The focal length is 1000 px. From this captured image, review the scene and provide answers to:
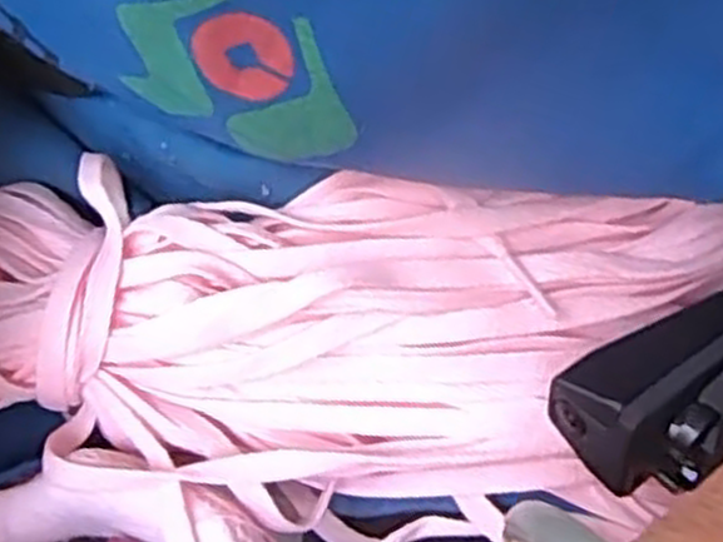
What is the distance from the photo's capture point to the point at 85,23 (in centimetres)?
25.9

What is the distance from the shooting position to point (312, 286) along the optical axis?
0.266m

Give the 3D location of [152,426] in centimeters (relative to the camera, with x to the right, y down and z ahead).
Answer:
(-5.8, 4.3, 27.9)

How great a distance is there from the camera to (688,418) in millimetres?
238

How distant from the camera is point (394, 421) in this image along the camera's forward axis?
0.929 feet

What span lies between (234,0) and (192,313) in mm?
87

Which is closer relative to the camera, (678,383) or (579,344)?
(678,383)

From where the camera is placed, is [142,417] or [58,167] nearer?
[142,417]

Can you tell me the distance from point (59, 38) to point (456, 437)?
0.156 m

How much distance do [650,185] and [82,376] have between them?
161mm

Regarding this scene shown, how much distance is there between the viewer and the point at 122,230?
28.4 cm

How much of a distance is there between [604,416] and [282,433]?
0.092m

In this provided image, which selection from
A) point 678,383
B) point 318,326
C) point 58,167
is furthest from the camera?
point 58,167

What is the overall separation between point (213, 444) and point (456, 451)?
2.68 inches

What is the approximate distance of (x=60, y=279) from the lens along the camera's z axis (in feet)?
0.926

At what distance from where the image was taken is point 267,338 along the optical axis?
0.892ft

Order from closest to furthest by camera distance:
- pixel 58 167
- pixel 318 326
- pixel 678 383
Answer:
pixel 678 383 < pixel 318 326 < pixel 58 167

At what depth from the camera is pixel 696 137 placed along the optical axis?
0.781ft

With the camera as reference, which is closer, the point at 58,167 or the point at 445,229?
the point at 445,229

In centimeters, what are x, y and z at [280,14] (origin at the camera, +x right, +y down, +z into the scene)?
(-1.9, -5.8, 22.6)

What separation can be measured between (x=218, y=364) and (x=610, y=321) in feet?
0.355

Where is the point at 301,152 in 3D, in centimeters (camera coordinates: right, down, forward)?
(-1.6, -3.1, 26.0)

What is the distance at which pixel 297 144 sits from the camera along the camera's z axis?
0.846 ft
